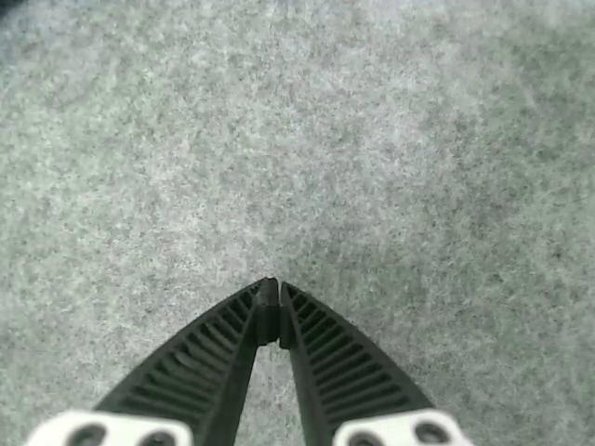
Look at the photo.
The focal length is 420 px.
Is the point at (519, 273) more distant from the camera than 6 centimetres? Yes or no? Yes
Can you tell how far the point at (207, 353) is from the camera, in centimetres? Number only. 9.6
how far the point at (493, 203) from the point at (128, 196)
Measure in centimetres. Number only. 12.1
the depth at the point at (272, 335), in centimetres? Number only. 11.9
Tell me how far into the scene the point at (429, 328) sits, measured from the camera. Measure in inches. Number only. 5.2
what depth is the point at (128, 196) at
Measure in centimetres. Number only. 14.5
